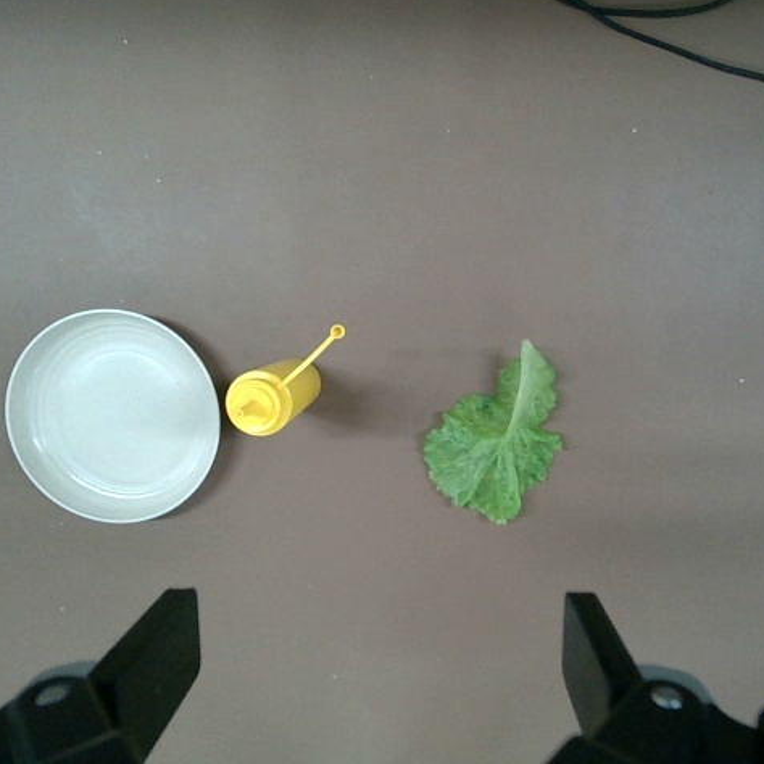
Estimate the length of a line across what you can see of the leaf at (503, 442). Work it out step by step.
Actual size ≈ 14.0 cm
Opposite edges: (448, 498), (555, 390)
Apparent size = √((555 - 448)² + (498 - 390)²) = 152 px
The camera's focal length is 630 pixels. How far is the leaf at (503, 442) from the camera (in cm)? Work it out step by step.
Distance = focal length × actual size / apparent size = 630 × 14.0 / 152 = 58.0 cm
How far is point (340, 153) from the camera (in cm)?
56.0
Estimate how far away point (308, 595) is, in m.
0.61
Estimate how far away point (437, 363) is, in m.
0.58
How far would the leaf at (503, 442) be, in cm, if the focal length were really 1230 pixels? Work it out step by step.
Distance = focal length × actual size / apparent size = 1230 × 14.0 / 152 = 113.3 cm
